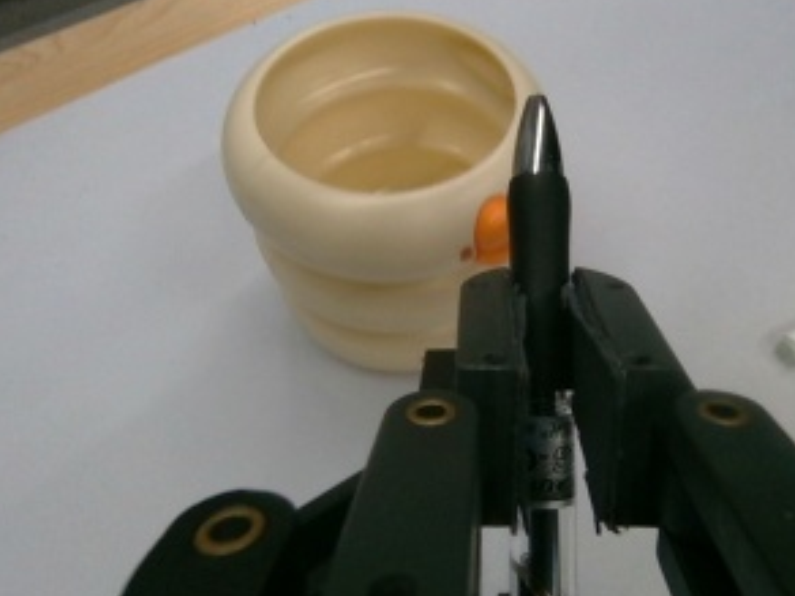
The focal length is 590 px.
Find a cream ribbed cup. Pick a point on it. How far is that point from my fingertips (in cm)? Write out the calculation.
Where the fingertips would meet: pixel (532, 325), depth ≈ 11.4 cm
Cream ribbed cup: pixel (368, 137), depth ≈ 21.8 cm
Forward = object depth - fingertip depth = 21.8 - 11.4 = 10.4 cm
Right of the fingertips ≈ -5.2 cm
Down from the fingertips ≈ -6.2 cm
Total distance = √(forward² + right² + down²) = √(10.4² + (-5.2)² + (-6.2)²) = 13.2 cm
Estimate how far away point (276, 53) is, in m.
0.187
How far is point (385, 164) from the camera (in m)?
0.222
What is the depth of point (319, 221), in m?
0.158
